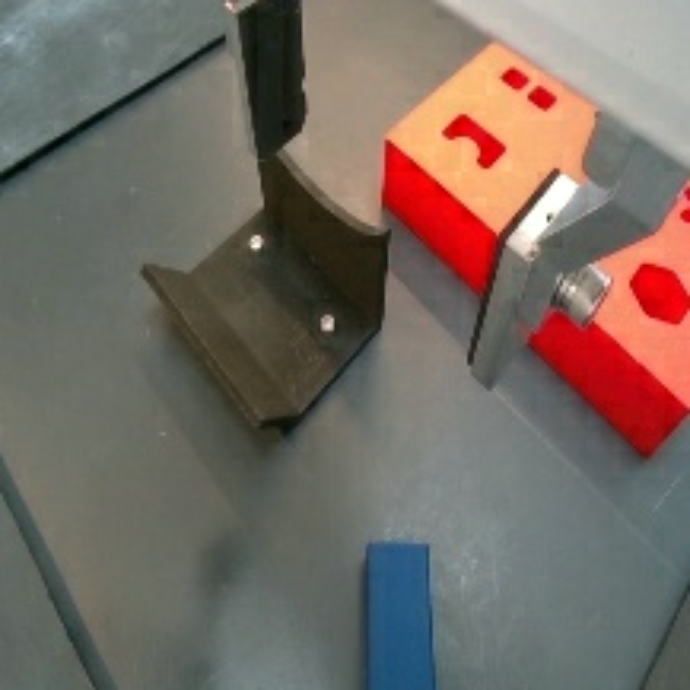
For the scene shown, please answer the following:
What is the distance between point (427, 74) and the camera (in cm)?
46.3

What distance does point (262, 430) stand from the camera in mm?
313

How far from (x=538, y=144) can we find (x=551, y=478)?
17.5 centimetres

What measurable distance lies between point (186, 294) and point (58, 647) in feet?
0.538

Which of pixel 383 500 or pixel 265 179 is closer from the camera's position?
pixel 383 500

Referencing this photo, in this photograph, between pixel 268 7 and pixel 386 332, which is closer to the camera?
pixel 268 7

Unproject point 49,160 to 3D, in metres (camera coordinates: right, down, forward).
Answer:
(-0.249, -0.117, 0.413)

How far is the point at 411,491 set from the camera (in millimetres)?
297

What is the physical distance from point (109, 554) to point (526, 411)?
25.8 cm

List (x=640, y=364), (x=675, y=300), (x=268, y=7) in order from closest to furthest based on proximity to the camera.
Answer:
1. (x=268, y=7)
2. (x=640, y=364)
3. (x=675, y=300)

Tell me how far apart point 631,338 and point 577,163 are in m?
0.110

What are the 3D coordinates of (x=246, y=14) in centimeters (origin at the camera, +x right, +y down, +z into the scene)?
(-2.9, -7.3, 14.4)

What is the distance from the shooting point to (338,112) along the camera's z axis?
1.444 ft

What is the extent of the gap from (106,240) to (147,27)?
17.1cm

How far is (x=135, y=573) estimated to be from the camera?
278 millimetres

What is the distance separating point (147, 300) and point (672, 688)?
352 millimetres

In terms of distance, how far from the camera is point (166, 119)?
0.435m

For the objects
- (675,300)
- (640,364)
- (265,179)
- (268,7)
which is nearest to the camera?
(268,7)

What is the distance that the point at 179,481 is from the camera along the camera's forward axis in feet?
0.983

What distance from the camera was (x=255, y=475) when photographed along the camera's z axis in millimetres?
301

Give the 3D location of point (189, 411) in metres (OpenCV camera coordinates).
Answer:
(-0.099, 0.032, 0.318)

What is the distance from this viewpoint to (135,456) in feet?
1.005

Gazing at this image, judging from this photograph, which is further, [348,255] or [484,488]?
[348,255]
